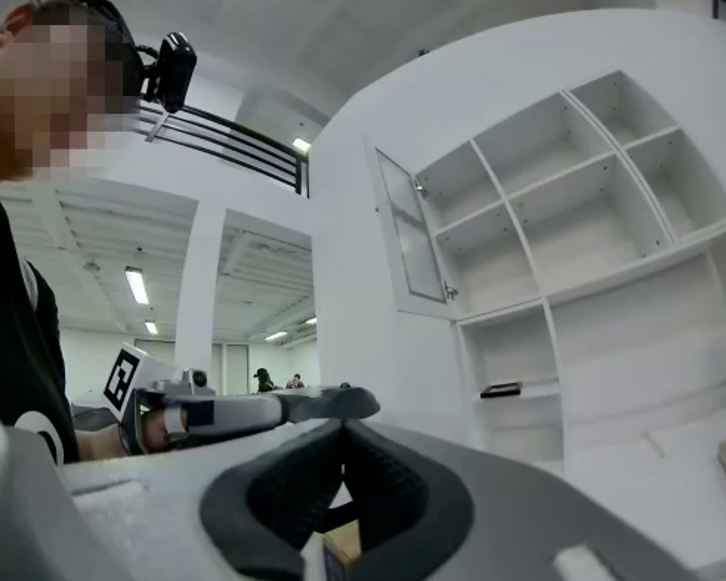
Give the depth of the cabinet door @ column 413, row 235 relative to the camera.
=> Roughly 2.3 feet
Is pixel column 308, row 141 nearer the camera than pixel column 385, row 133 is? (yes/no)
=> No
quick q: pixel column 287, row 104 farther from cam than pixel column 422, row 389? (yes/no)
=> Yes
